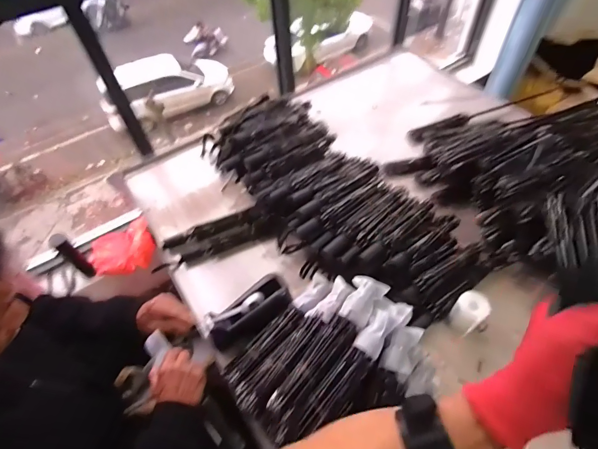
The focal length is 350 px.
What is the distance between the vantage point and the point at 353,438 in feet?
0.98

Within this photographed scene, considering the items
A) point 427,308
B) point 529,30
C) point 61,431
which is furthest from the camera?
point 529,30

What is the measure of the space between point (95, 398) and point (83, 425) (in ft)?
0.14

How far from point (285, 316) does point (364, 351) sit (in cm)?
20.0

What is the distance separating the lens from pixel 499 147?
0.94 metres

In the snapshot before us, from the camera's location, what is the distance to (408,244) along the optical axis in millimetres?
842

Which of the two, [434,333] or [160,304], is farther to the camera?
[434,333]

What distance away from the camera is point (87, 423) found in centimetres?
63.2

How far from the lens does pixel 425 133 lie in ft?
3.63

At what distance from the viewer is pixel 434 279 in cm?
80.0

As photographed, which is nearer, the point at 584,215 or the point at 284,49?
the point at 584,215

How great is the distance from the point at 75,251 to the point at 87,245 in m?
0.17

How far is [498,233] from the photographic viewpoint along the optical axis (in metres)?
0.84

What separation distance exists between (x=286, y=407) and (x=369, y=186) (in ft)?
1.78

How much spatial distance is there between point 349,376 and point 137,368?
1.821 ft

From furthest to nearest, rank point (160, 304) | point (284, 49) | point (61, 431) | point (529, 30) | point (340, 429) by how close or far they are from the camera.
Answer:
1. point (529, 30)
2. point (284, 49)
3. point (160, 304)
4. point (61, 431)
5. point (340, 429)

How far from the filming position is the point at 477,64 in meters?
2.07

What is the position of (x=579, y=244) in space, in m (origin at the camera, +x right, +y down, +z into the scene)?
(0.590, 0.041, 0.742)

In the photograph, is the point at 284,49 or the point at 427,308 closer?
the point at 427,308

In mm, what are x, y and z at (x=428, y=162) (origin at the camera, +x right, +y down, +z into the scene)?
(374, -180, 1020)

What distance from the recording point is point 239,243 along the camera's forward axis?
94.9cm

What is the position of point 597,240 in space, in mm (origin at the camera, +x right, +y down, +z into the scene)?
(613, 33, 725)

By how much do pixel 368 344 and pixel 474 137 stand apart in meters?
0.71
